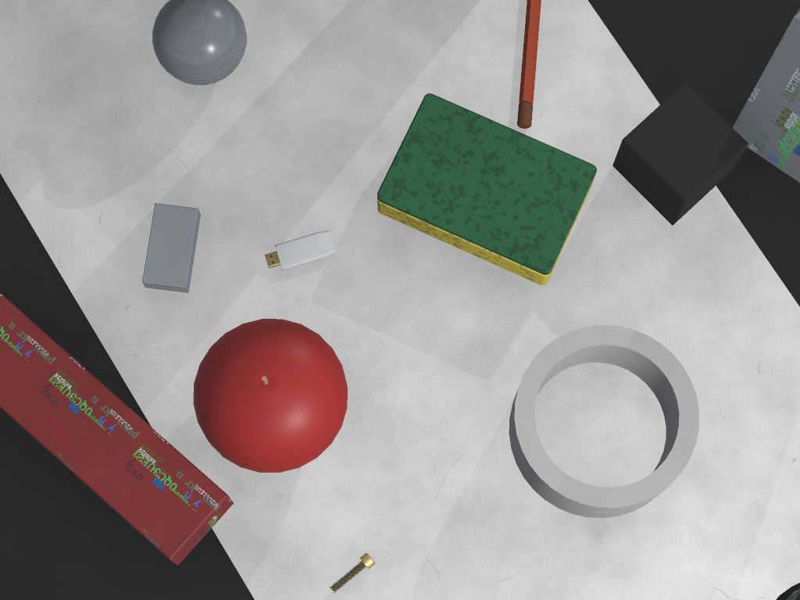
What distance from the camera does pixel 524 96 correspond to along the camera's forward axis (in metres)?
1.029

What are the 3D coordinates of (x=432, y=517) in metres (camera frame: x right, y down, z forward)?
(0.018, 0.118, 0.981)

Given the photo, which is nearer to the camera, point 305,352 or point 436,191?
point 305,352

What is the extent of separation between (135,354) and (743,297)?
1.119 feet

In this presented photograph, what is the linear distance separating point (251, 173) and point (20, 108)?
13.9 centimetres

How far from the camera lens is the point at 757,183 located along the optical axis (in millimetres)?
1027

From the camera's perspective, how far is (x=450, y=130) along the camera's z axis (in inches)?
39.39

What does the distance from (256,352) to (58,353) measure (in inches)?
4.56

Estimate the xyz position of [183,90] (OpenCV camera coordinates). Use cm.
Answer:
(-12.5, -12.1, 103.8)

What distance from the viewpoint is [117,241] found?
101.7 cm

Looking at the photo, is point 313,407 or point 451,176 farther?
point 451,176

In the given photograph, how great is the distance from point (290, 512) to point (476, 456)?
10.6 centimetres

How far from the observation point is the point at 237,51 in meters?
1.007

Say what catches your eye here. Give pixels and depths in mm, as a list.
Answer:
- bolt (351,573): 969 mm
- cube (679,153): 978 mm

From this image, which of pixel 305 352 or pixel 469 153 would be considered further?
pixel 469 153

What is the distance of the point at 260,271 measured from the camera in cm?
101.3

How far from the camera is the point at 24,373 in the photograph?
0.963 meters

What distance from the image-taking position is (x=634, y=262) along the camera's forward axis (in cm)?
101.4
